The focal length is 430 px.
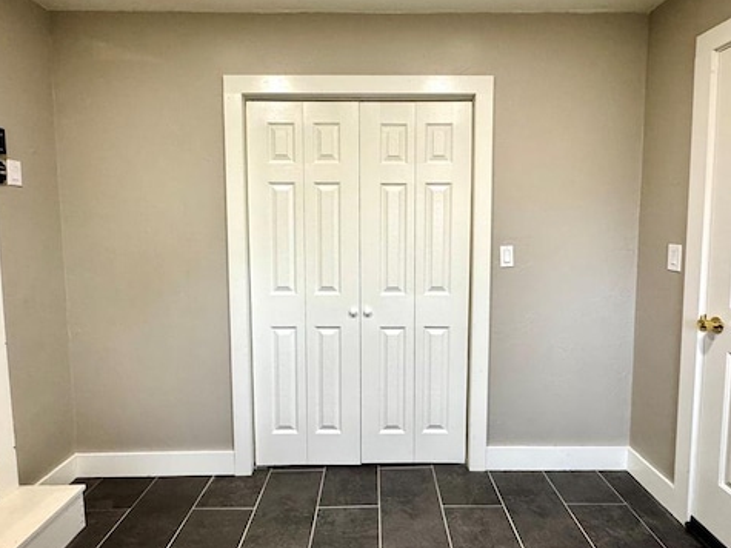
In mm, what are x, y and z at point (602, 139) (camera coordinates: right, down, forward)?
(1191, -684, 2121)

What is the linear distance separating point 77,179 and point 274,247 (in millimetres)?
1025

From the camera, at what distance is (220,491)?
7.17ft

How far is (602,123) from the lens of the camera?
2.11 m

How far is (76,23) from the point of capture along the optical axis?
198cm

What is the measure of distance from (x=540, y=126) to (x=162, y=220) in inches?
77.4

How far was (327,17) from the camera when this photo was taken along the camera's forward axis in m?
2.00

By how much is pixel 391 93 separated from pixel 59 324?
201 centimetres

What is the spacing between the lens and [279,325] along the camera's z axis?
2.30 m

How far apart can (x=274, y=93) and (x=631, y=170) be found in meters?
1.83

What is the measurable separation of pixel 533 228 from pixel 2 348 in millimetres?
2486

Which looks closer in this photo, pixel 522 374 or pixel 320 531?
pixel 320 531

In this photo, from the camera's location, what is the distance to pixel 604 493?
2.16m

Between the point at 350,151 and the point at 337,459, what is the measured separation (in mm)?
1649

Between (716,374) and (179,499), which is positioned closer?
(716,374)

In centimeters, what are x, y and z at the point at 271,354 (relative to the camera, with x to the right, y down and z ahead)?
(-51, 43, 232)

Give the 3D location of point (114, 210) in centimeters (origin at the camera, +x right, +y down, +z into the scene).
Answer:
(-126, -33, 212)

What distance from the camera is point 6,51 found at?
5.80 feet

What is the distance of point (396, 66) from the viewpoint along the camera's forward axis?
2.04m

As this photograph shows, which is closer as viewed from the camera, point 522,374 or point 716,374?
point 716,374

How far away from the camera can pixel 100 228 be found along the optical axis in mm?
2135
